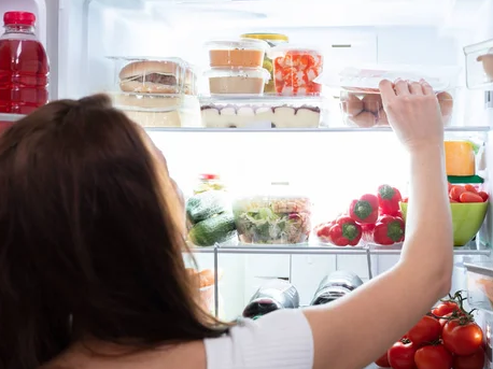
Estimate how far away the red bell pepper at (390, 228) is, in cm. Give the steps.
Edge pixels: (373, 230), (404, 230)
Actual size ≈ 8.6 cm
Size in pixels = 404 - 373 = 31 px
Focal length ≈ 800 px
Distance = focal length * actual size / size in pixels = 800 * 8.6 / 31 = 221.9 cm
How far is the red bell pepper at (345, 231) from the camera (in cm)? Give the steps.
Edge pixels: (329, 231), (361, 231)
Actual size ≈ 9.0 cm
Size in pixels = 361 - 329 = 32 px
Distance = focal length * actual size / size in pixels = 800 * 9.0 / 32 = 225.0 cm
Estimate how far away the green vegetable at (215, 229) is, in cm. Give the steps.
Edge pixels: (190, 238), (235, 223)
Actual size ≈ 13.8 cm
Size in pixels = sqrt((235 - 190)^2 + (238 - 223)^2) = 47 px
Distance = focal length * actual size / size in pixels = 800 * 13.8 / 47 = 234.9 cm
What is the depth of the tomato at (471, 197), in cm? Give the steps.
Edge pixels: (459, 197), (482, 197)
Actual size ≈ 6.1 cm
Size in pixels = 482 - 459 = 23 px
Distance = focal length * actual size / size in pixels = 800 * 6.1 / 23 = 212.2 cm
